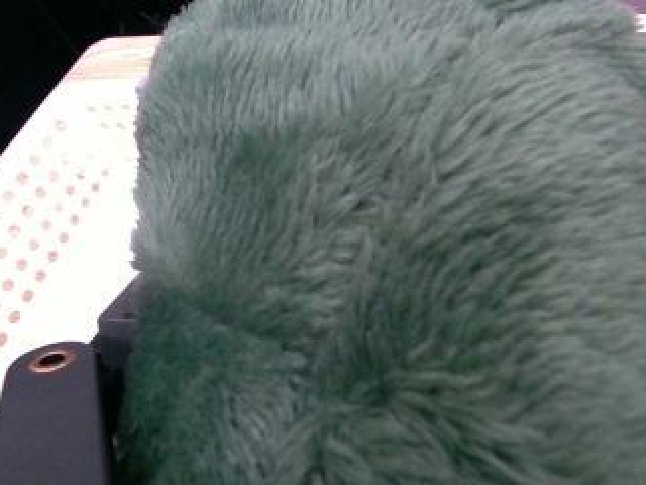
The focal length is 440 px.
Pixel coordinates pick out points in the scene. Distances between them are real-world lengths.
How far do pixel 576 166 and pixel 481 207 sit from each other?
11 mm

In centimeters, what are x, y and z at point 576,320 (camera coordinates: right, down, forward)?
(2.7, 0.8, 4.7)

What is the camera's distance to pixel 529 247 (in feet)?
0.161

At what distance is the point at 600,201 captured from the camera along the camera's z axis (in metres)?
0.049

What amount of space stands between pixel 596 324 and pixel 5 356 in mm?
354

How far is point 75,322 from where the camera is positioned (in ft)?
0.957

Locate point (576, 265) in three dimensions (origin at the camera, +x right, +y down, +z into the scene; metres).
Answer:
(0.028, 0.003, 0.048)

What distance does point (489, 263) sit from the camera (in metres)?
0.050

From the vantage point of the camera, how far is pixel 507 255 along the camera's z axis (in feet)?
0.163

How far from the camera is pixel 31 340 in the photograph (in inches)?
11.56

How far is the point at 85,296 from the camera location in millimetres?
301

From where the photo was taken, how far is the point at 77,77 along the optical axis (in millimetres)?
440

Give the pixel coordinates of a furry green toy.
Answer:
(406, 251)
